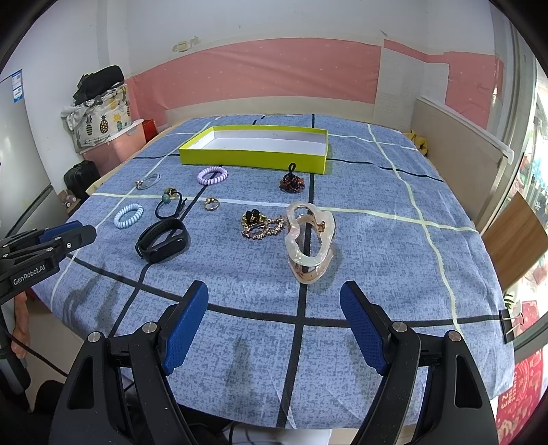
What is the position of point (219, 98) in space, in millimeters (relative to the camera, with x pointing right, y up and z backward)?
(-418, 1039, -1386)

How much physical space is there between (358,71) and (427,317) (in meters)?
1.520

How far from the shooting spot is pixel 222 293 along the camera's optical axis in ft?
0.595

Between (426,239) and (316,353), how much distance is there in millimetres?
207

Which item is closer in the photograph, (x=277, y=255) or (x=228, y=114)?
(x=277, y=255)

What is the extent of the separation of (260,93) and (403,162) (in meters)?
1.322

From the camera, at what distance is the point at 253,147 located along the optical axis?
0.422 metres

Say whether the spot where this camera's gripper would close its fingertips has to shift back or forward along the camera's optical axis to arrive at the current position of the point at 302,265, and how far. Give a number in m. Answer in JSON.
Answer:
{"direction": "forward", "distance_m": 0.041}

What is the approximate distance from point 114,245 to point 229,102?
1.562 m

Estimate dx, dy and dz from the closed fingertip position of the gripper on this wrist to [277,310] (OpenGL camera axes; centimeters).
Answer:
(0.3, -3.1, -4.0)

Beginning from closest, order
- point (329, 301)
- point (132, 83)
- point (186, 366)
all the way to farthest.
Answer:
point (186, 366), point (329, 301), point (132, 83)

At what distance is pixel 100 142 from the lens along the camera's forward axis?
1010 millimetres

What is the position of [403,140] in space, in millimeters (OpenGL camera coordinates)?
(374, 257, -476)

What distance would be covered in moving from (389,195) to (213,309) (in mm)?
290

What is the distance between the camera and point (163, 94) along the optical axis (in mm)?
1402

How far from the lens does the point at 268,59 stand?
1117 millimetres

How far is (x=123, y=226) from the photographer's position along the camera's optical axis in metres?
0.251

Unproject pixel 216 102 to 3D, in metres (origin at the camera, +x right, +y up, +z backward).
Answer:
(-0.445, 1.018, -1.418)

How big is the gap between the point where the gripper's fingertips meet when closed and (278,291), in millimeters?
57

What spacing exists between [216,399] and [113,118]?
1.639 meters

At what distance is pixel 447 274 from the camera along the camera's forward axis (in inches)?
7.14

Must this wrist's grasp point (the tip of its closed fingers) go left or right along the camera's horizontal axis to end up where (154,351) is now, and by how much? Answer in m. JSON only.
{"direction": "left", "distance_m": 0.043}

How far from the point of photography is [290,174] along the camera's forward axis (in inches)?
11.51

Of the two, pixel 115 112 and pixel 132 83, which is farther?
pixel 132 83

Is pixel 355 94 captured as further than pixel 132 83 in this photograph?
No

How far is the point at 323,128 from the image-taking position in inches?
20.04

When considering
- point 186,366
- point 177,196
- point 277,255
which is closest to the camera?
point 186,366
